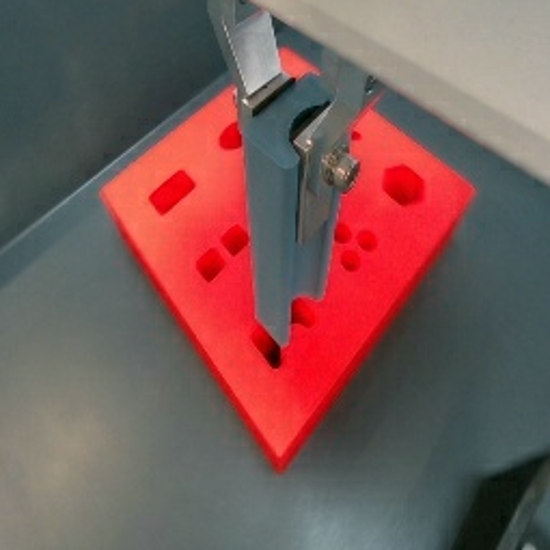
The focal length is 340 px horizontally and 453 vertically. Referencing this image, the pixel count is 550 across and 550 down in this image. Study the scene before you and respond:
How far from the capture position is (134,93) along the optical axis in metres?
0.365

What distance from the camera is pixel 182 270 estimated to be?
0.825ft

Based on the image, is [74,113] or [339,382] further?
[74,113]

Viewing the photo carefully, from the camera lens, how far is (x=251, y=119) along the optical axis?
125mm

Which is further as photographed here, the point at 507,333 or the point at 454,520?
the point at 507,333

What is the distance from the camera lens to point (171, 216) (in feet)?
0.896

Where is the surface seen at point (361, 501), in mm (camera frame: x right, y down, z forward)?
(59, 116, 230)

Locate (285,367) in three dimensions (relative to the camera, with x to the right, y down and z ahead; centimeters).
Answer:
(0.7, 4.5, 21.9)

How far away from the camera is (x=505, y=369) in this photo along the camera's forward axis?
266 millimetres

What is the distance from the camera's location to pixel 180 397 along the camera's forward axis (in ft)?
0.857

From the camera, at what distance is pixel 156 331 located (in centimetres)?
28.6

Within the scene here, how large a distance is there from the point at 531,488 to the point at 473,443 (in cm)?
7.2

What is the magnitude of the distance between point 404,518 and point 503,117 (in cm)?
22.2

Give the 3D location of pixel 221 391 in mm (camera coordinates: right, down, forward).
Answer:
(-42, 68, 263)

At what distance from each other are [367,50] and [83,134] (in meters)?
0.355

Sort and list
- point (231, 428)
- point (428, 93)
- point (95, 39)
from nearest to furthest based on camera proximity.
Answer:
point (428, 93)
point (231, 428)
point (95, 39)

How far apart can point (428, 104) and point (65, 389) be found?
0.296 metres

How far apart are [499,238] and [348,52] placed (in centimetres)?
30.9

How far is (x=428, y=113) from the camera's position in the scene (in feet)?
1.289

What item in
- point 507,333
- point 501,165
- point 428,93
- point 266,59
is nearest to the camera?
point 428,93

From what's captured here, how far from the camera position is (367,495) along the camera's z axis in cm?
23.1

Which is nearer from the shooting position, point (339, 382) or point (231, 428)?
point (339, 382)

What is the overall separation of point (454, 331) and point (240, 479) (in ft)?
0.634
